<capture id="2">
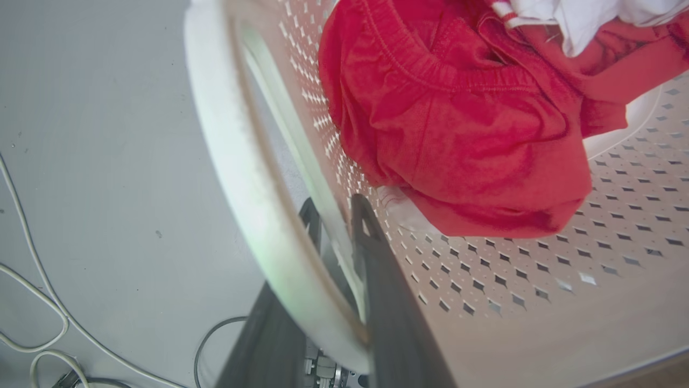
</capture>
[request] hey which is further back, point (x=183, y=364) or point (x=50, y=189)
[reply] point (x=183, y=364)
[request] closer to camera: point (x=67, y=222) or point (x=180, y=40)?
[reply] point (x=180, y=40)
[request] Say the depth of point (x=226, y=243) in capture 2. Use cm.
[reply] 42.6 cm
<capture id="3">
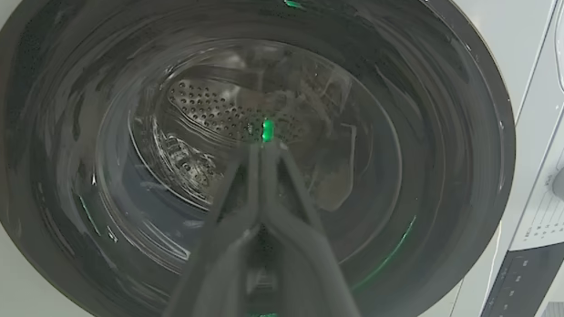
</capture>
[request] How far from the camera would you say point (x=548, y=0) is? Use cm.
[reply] 35.0 cm
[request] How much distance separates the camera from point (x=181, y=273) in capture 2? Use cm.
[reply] 44.3 cm
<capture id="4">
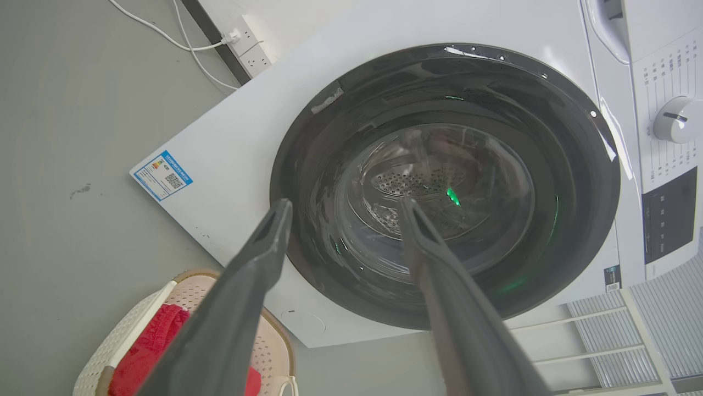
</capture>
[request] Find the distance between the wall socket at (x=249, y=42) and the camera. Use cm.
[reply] 92.1 cm
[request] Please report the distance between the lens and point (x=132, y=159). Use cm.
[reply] 54.3 cm
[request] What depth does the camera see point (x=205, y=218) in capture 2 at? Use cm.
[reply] 41.8 cm
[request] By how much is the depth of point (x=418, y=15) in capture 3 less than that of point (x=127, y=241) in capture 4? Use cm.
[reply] 15.5 cm
